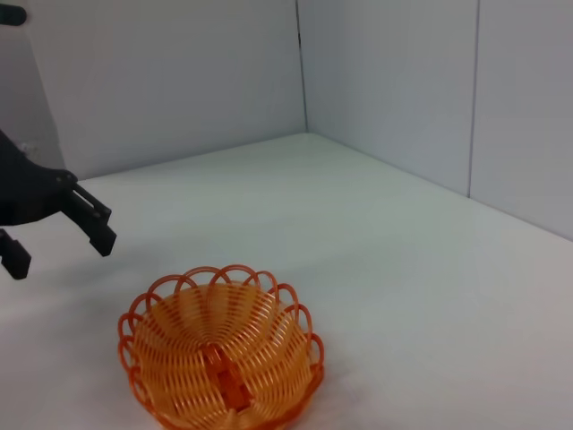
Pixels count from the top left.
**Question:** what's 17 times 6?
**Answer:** 17 times 6 is 102.

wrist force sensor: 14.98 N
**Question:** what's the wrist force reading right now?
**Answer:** The wrist force sensor reads 14.98 N.

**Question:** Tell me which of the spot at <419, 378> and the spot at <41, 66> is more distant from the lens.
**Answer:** The spot at <41, 66>.

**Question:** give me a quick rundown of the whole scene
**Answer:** An orange woven basket with a looped rim sits on a plain white surface, with a small red-orange object inside it. Pale grey-white panels stand behind and to the right. Dark gripper parts poke in from the left edge.

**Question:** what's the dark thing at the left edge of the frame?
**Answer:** It looks like part of the robot's own gripper.

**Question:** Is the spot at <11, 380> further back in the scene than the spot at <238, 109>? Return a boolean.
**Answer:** False

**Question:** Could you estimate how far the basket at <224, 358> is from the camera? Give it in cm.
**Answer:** 37.7 cm.

